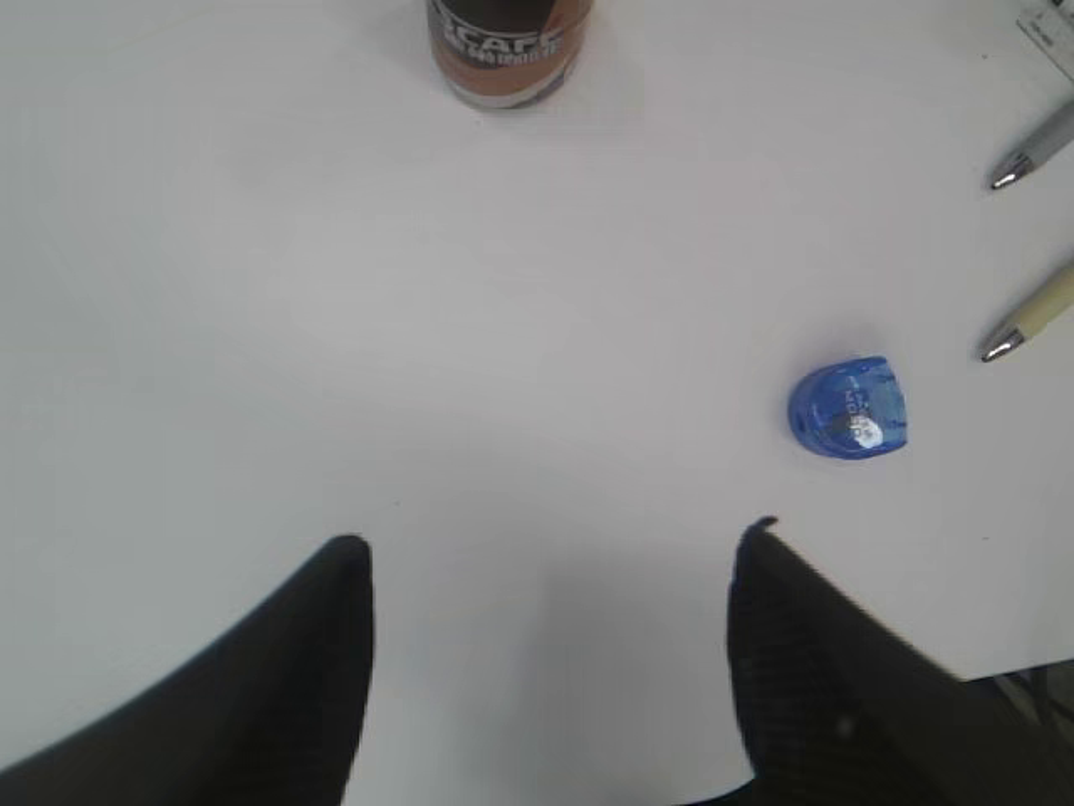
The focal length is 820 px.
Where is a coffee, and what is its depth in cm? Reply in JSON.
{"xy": [509, 41], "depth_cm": 25.8}
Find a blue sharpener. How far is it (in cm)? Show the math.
Pixel: (849, 413)
Edges: (834, 363), (858, 459)
Span in pixels = √((858 − 834)² + (459 − 363)²) = 99 px
True span ≈ 3.7 cm
Depth = focal length × true span ÷ span in pixels = 820 × 3.7 ÷ 99 = 30.6 cm
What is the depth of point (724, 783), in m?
0.32
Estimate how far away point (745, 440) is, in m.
0.32
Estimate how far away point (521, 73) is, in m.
0.28
